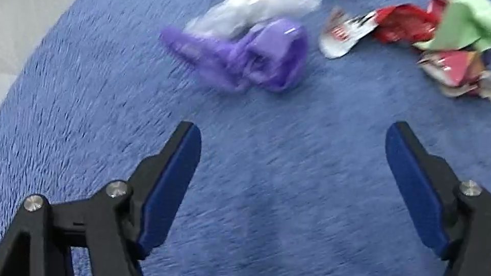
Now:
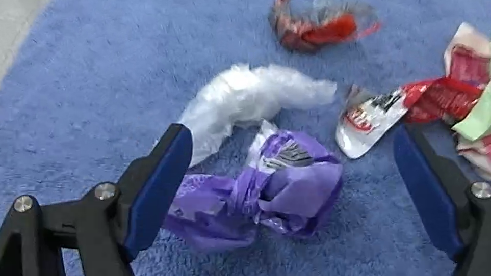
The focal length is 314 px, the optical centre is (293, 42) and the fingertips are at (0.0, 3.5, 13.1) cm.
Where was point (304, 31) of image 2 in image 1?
out of view
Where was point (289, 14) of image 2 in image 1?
out of view
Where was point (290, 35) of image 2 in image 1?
out of view
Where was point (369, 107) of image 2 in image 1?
[348, 25]
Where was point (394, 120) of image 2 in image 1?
[365, 32]
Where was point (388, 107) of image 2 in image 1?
[362, 23]
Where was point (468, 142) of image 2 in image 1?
[426, 54]
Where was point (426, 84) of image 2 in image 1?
[394, 8]
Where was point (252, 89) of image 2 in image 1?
out of view
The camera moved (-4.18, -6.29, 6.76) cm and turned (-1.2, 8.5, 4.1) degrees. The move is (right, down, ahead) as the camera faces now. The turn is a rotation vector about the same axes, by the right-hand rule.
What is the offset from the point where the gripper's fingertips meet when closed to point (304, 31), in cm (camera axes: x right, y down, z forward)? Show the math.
Match in image 1: out of view, so can't triangulate
Depth ≈ 22.6 cm
Right of the camera = (x − centre x) × depth / focal length = (304 − 293) × 22.6 / 314 = 0.8 cm
Down from the camera = (y − centre y) × depth / focal length = (31 − 42) × 22.6 / 314 = -0.8 cm
Offset = (right, down, depth) − fingertips = (0.8, -0.8, 22.6) − (0.0, 3.5, 13.1) = (0.8, -4.3, 9.5) cm
Would closing now pinch that exact spot? no
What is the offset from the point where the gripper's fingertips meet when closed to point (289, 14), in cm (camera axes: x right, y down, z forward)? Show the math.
Match in image 1: out of view, so can't triangulate
Depth ≈ 24.1 cm
Right of the camera = (x − centre x) × depth / focal length = (289 − 293) × 24.1 / 314 = -0.3 cm
Down from the camera = (y − centre y) × depth / focal length = (14 − 42) × 24.1 / 314 = -2.1 cm
Offset = (right, down, depth) − fingertips = (-0.3, -2.1, 24.1) − (0.0, 3.5, 13.1) = (-0.3, -5.6, 11.0) cm
Would closing now pinch that exact spot? no
